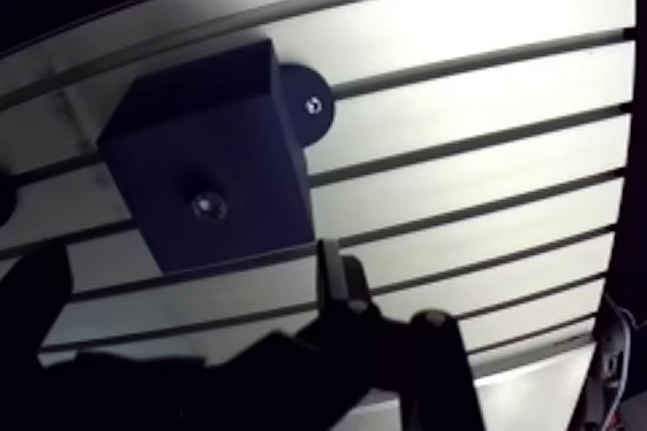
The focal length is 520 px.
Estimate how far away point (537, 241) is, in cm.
32.7
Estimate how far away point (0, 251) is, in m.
0.328
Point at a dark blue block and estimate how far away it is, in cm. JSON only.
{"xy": [200, 151], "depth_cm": 20.2}
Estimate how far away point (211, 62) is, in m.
0.242
